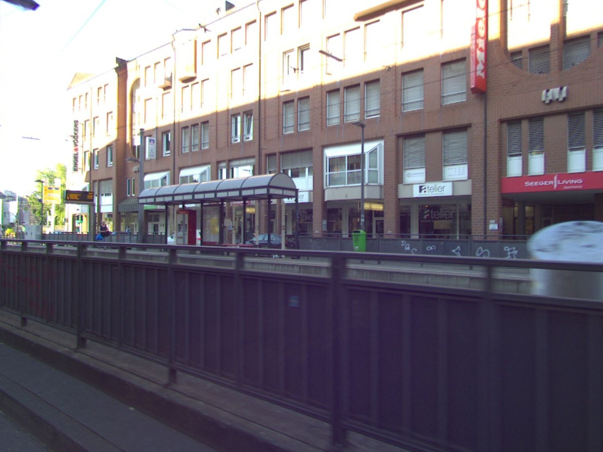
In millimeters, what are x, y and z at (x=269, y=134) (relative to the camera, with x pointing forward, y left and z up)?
(29358, 2170, 5990)

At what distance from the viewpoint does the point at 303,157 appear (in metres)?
28.0

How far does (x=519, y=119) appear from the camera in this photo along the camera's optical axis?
66.8ft

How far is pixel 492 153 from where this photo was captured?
20672 millimetres

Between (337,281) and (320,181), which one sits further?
(320,181)

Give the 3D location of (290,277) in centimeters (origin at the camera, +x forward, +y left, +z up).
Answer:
(1309, 34, -148)

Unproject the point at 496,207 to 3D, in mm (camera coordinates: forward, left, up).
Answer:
(20580, -8952, 824)

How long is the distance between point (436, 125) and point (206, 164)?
60.0 ft

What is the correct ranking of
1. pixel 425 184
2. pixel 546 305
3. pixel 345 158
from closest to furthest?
pixel 546 305 < pixel 425 184 < pixel 345 158

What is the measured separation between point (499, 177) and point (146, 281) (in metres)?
16.4

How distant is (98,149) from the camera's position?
1731 inches

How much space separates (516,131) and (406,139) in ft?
17.7

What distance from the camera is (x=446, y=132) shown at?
22383mm

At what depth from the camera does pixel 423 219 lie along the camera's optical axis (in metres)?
26.2

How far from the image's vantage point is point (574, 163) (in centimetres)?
1911

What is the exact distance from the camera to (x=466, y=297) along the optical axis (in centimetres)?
917

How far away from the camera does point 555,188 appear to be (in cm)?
1932

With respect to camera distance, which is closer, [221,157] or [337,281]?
[337,281]

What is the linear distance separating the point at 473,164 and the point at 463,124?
1.98 m

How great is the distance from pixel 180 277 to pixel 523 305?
344 inches

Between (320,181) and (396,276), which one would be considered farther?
(320,181)

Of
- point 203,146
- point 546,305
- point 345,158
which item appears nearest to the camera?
point 546,305

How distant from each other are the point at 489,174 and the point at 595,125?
438 centimetres
